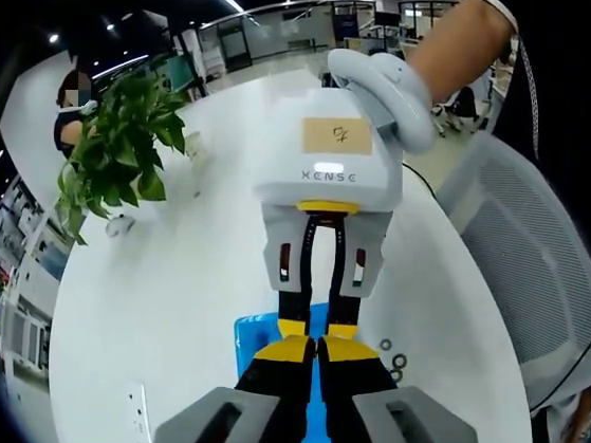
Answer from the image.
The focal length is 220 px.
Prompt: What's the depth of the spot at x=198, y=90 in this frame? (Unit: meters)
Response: roughly 1.339 m

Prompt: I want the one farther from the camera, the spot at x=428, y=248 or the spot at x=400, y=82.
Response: the spot at x=428, y=248

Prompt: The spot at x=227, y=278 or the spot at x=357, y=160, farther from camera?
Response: the spot at x=227, y=278

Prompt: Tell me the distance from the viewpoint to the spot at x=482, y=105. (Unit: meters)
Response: roughly 1.941 m

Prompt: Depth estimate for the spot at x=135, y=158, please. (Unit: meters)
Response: roughly 0.292 m

